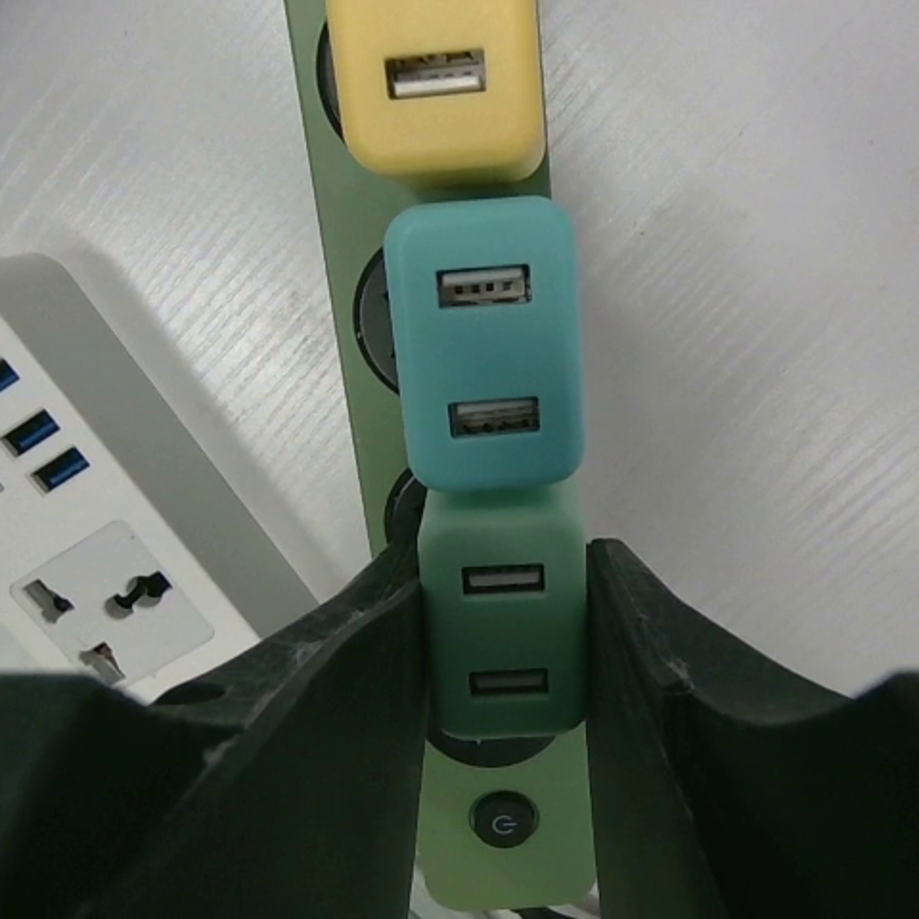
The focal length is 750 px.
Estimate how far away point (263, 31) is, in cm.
15.5
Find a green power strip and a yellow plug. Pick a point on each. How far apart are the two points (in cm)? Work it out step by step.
Green power strip: pixel (471, 875), depth ≈ 19.2 cm
Yellow plug: pixel (437, 75), depth ≈ 9.1 cm
Difference in the image plane ≈ 15.5 cm
Depth difference = 19.2 - 9.1 = 10.1 cm
Distance = √(difference in the image plane² + depth difference²) = √(15.5² + 10.1²) = 18.5 cm
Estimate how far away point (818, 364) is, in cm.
17.9
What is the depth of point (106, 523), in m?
0.159
